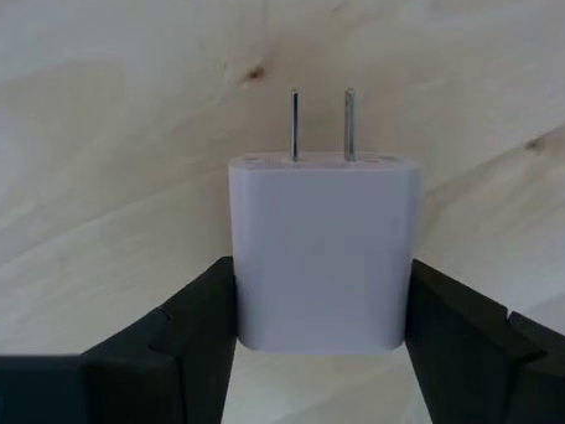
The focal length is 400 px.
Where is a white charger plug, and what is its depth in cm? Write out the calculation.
Location: (324, 251)
Endpoints: (232, 225), (416, 221)
Size in the image = √((416 - 232)² + (225 - 221)²) = 184 px
Physical size ≈ 3.8 cm
Distance = focal length × physical size / size in the image = 400 × 3.8 / 184 = 8.3 cm
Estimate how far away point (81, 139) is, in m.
0.10
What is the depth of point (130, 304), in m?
0.12
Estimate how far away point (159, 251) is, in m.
0.11
